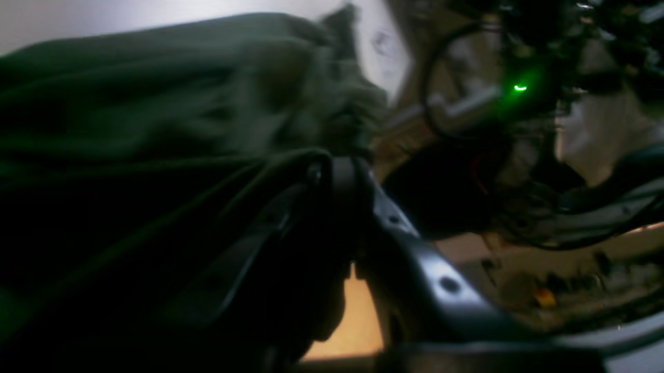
Depth of point (156, 28) from the viewer? Roughly is fine. Say it as you would aloud.
Eighteen centimetres.

Depth of point (26, 19) from the viewer? Roughly is fine. Say it as you would aloud.
Thirteen centimetres.

Depth of point (43, 35) from the viewer? Roughly is fine. Say it as you would aloud.
Fourteen centimetres.

Depth of point (141, 32) from the viewer? Roughly is fine. Say it as you would aloud.
Seventeen centimetres.

Depth of point (115, 45) from the viewer? Roughly is fine. Say it as you would aloud.
Fifteen centimetres.

